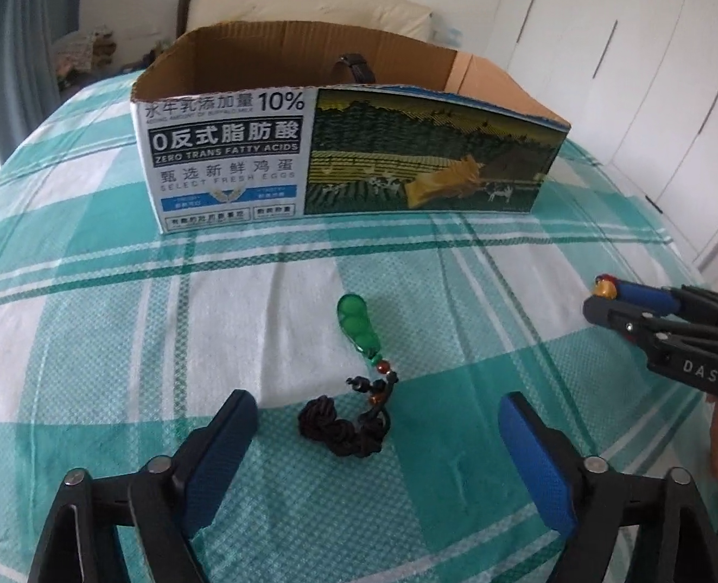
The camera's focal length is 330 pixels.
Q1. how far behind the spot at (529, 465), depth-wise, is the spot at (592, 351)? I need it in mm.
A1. about 86 mm

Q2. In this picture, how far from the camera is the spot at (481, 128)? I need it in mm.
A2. about 172 mm

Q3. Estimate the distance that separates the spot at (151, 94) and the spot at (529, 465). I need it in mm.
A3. about 253 mm

